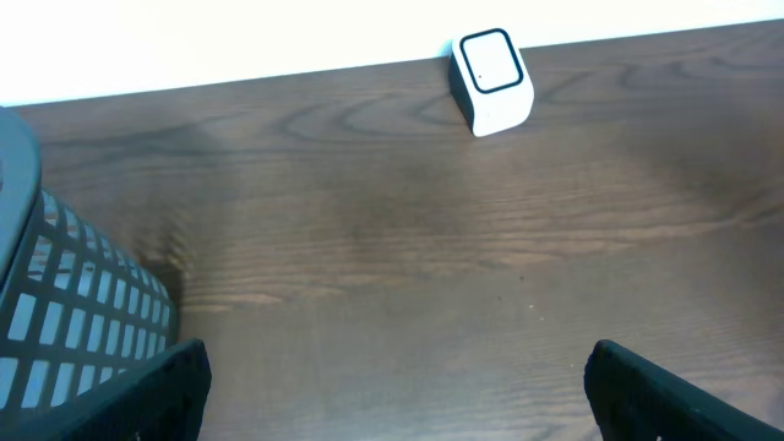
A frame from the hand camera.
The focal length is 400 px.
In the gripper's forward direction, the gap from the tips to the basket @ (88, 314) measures 16 cm.
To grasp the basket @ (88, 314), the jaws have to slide left.
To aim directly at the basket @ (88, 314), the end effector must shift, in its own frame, down.
